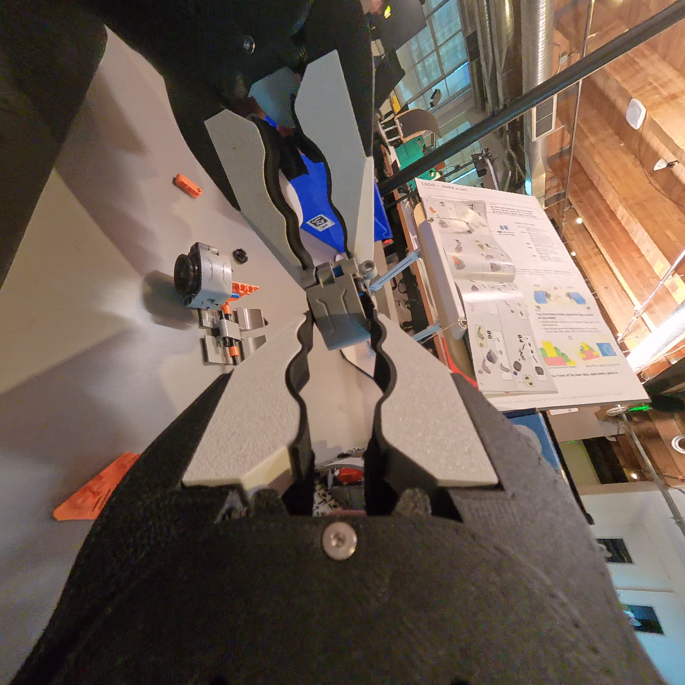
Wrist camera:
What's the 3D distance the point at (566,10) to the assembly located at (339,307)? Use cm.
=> 623.1 cm
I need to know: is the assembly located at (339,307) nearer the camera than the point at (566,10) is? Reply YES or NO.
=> YES
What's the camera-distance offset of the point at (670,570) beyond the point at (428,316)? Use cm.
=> 265.6 cm
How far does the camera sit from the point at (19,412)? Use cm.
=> 14.0 cm
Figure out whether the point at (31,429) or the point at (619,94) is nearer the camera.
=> the point at (31,429)
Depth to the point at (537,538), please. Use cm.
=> 5.4 cm
